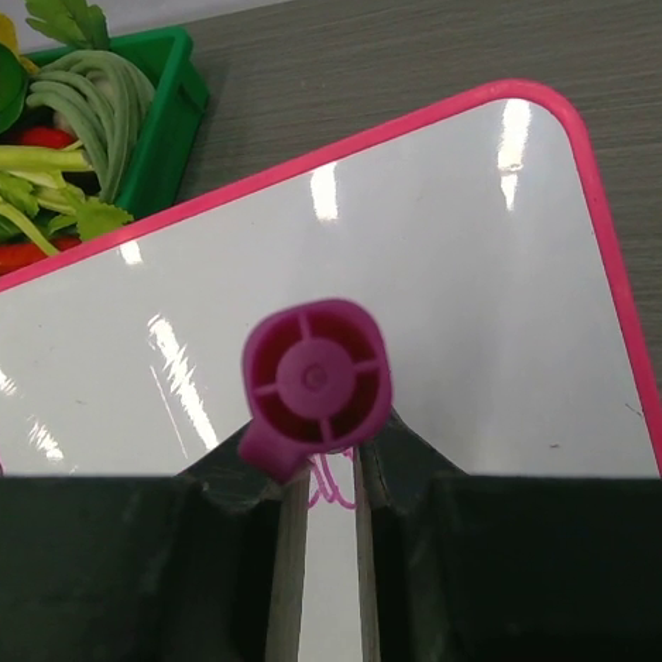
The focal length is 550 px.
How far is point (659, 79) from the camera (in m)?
0.359
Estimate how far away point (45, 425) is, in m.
0.237
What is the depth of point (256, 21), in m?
0.518
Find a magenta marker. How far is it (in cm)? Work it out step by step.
Location: (316, 371)
Endpoints: (270, 316), (340, 450)
Span in the image = sqrt((340 - 270)^2 + (450 - 316)^2) = 151 px
Real span ≈ 1.9 cm
Depth = focal length * real span / span in the image = 550 * 1.9 / 151 = 6.9 cm
